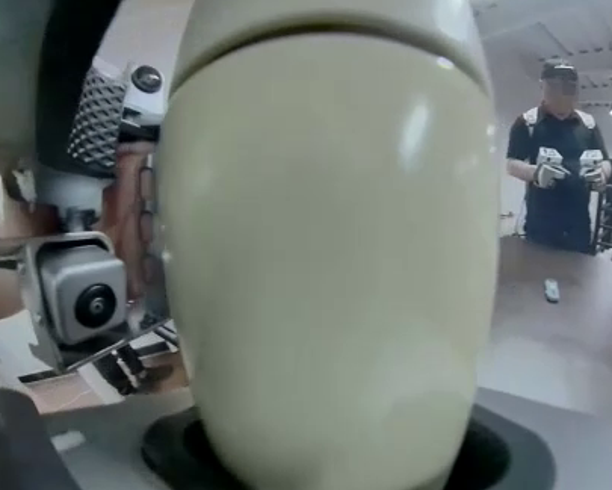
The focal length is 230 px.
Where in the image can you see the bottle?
(325,236)

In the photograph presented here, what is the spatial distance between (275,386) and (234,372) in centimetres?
1.3

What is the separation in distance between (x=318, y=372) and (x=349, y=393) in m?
0.011

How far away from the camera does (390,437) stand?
0.170 feet

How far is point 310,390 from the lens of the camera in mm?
54

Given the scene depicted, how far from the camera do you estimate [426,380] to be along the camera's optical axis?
5.2cm

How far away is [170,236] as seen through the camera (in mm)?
72

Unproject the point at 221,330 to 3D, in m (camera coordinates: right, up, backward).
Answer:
(-0.025, -0.024, -0.062)

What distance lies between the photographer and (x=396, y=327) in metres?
0.053

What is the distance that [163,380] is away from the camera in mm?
1356

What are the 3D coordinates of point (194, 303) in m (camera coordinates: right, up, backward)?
(-0.035, -0.017, -0.067)

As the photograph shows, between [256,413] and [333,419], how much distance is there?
0.075 feet

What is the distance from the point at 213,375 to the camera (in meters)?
0.064

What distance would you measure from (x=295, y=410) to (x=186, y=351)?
0.139 feet

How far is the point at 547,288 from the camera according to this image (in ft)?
1.299
